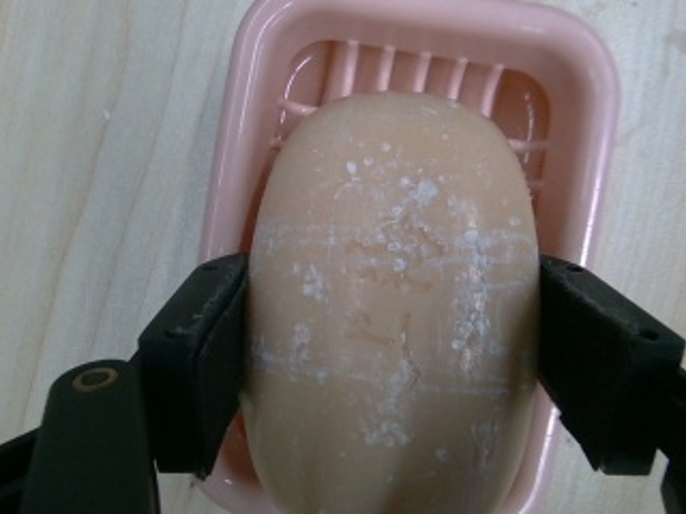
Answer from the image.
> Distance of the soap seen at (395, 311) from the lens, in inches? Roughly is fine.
~3 inches
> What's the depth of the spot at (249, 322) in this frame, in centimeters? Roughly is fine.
~8 centimeters
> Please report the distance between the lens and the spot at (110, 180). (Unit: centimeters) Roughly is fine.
~13 centimeters
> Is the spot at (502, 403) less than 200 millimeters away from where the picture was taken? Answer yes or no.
yes
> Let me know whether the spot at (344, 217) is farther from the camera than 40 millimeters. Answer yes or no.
yes
